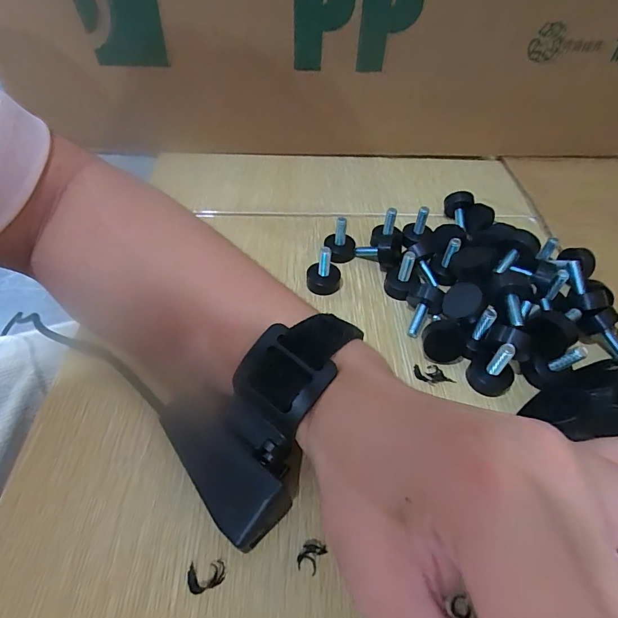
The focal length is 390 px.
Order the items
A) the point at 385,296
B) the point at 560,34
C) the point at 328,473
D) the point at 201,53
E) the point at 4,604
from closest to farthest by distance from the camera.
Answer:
1. the point at 328,473
2. the point at 4,604
3. the point at 385,296
4. the point at 560,34
5. the point at 201,53

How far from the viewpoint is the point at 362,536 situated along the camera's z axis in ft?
0.384

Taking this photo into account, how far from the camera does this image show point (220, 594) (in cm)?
16.2

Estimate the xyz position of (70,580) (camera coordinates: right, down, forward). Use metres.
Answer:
(-0.103, 0.116, 0.166)

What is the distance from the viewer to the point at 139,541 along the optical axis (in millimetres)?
176

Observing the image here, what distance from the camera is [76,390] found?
0.719 feet

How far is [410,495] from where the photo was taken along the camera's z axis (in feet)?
0.333

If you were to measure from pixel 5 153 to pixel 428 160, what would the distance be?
1.198 ft

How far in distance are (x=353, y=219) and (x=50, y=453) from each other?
0.887 ft

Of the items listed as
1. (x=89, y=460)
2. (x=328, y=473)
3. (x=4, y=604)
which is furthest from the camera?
(x=89, y=460)

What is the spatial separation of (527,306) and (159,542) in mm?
232

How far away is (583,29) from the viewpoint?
321 millimetres

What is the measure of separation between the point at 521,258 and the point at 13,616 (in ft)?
1.066

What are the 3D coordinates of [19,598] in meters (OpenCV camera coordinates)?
(-0.121, 0.121, 0.161)

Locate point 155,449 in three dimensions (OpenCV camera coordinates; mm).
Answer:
(-79, 73, 200)

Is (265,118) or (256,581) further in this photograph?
(265,118)

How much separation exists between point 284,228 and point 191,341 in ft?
0.551

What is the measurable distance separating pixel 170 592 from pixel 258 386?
96mm

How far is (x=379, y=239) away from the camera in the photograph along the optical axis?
0.294 meters

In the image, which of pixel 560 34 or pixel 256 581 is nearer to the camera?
pixel 256 581

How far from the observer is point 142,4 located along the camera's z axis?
0.312 metres

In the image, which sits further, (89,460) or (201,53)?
(201,53)

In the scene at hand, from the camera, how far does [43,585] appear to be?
0.164 meters
